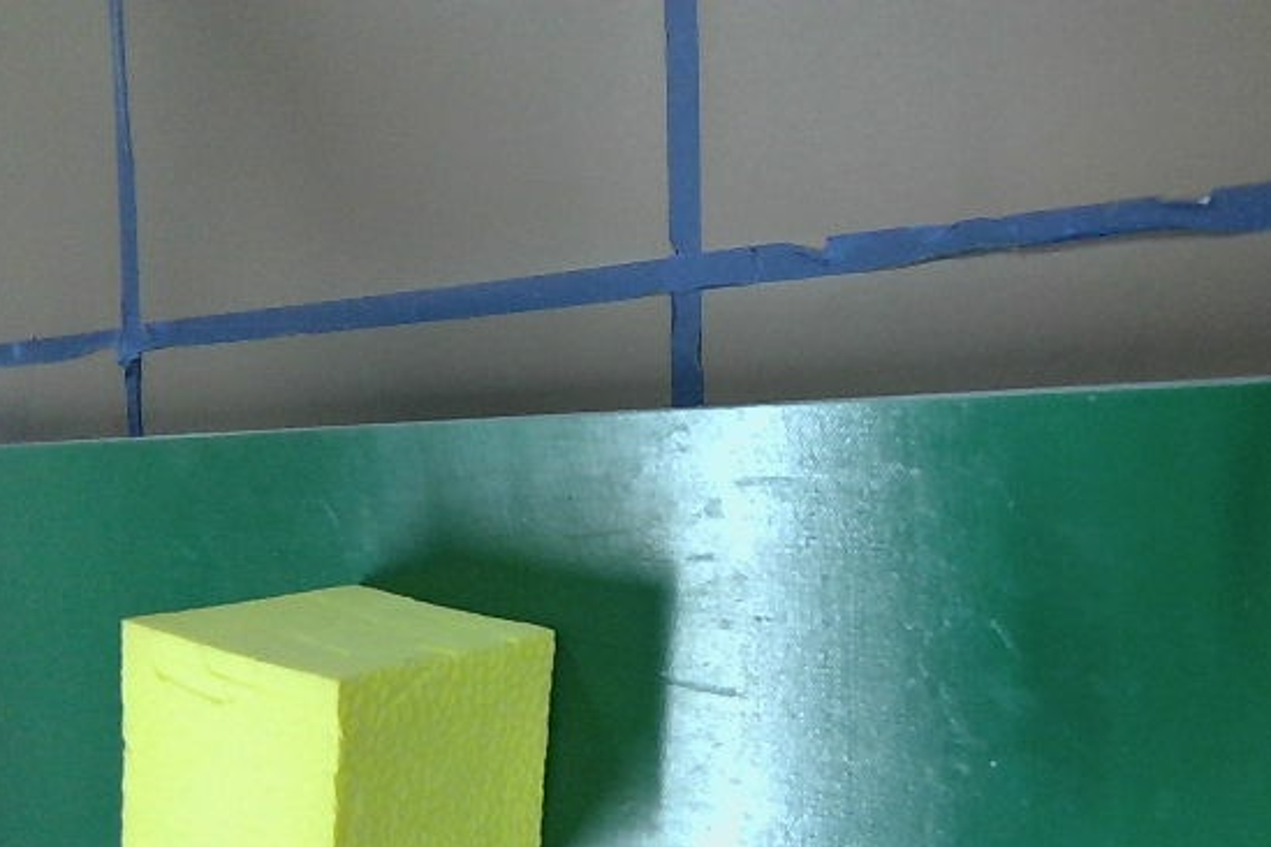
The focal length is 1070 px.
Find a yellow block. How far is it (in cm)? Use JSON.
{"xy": [336, 764], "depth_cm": 19.2}
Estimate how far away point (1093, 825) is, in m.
0.186
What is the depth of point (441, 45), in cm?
33.0
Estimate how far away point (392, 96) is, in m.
0.341
